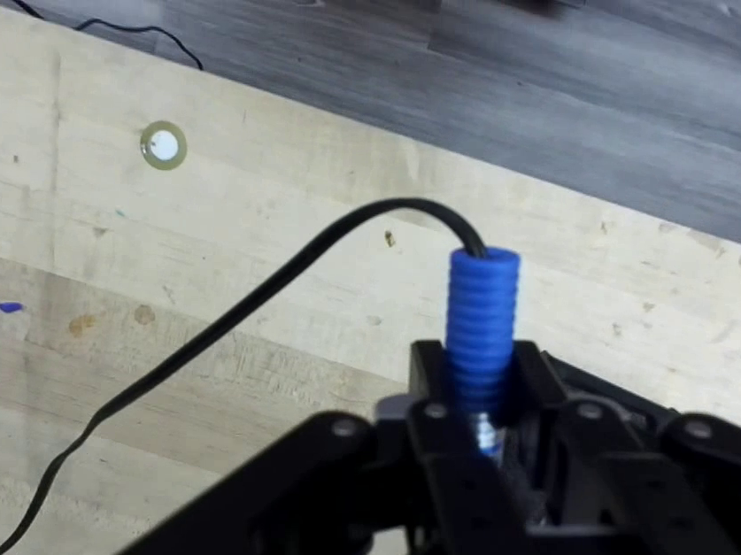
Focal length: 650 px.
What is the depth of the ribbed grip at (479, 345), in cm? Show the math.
Physical size ≈ 3.8 cm
Opposite edges: (475, 412), (485, 258)
Apparent size = √((485 - 475)² + (412 - 258)²) = 154 px
Depth = focal length · physical size / apparent size = 650 · 3.8 / 154 = 16.0 cm
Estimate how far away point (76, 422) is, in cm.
40.5
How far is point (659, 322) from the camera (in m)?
0.376
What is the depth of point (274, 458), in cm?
11.1
